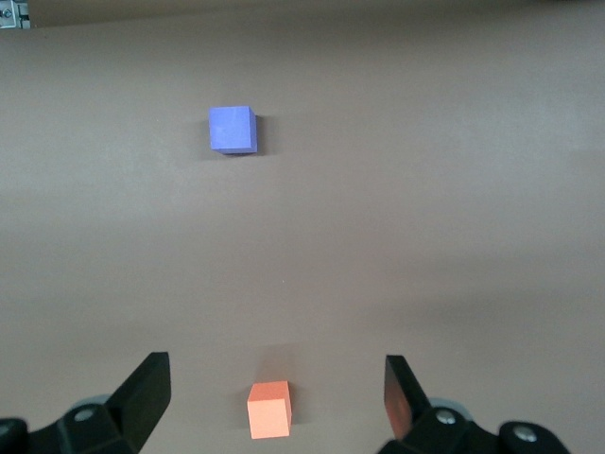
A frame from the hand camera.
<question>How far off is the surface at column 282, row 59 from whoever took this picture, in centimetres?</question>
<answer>Approx. 57.5 centimetres.</answer>
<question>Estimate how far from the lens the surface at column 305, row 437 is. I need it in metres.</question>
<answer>Approx. 0.637 metres.</answer>
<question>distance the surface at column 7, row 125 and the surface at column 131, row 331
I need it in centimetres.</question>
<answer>Approx. 39.5 centimetres.</answer>
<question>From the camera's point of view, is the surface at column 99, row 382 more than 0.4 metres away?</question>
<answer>Yes.</answer>
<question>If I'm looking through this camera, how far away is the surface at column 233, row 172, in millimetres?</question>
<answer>Approx. 594 millimetres.</answer>
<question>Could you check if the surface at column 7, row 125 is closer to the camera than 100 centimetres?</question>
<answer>Yes.</answer>
